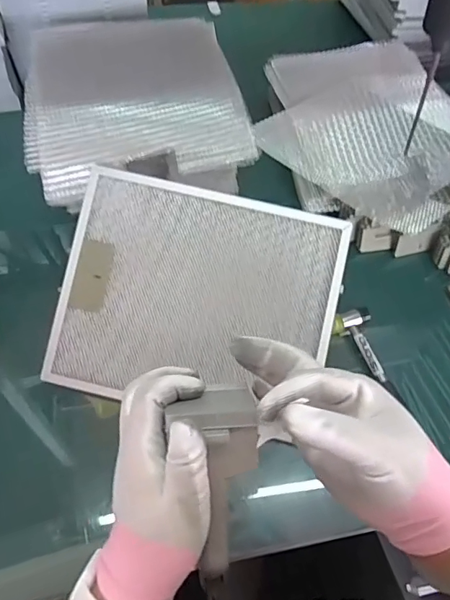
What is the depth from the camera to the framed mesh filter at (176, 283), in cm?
58.9
